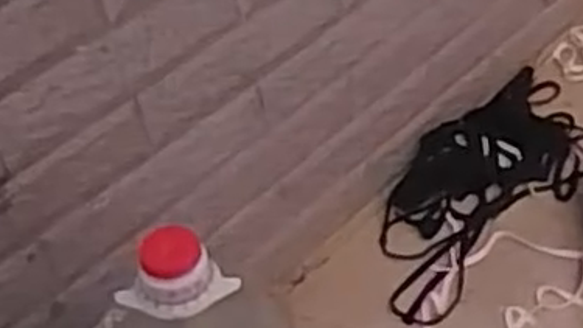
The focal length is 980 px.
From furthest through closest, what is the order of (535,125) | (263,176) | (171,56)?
1. (535,125)
2. (263,176)
3. (171,56)

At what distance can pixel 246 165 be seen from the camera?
3.178 ft

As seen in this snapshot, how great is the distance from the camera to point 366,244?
1135 mm

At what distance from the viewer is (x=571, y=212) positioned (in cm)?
112.4

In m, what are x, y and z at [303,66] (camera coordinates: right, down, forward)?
(0.013, -0.097, 0.967)

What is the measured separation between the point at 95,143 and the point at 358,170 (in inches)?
14.48

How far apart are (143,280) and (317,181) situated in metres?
0.398

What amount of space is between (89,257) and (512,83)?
2.124ft

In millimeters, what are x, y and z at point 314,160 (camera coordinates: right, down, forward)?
(25, -3, 1042)

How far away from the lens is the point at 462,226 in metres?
1.128

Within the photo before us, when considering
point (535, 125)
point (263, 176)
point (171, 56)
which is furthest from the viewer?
point (535, 125)

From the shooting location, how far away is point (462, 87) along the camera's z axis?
119.5cm

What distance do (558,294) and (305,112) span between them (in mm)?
338

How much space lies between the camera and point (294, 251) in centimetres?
109.0

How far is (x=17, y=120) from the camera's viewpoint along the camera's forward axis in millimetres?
760

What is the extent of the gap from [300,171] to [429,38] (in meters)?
0.227

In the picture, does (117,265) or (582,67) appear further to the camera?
(582,67)

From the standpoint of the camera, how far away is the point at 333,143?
105.2 cm

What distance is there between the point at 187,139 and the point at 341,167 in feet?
0.786

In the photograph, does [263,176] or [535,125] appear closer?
[263,176]

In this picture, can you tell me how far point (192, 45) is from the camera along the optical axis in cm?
84.9

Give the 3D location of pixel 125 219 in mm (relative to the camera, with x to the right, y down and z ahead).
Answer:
(-143, 48, 875)
